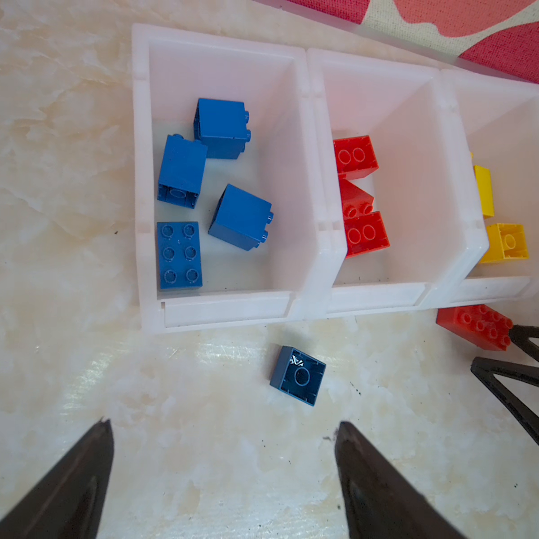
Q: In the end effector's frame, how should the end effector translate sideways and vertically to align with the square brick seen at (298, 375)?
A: 2.3 inches to the right and 3.6 inches down
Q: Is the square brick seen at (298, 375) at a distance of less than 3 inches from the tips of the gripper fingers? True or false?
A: false
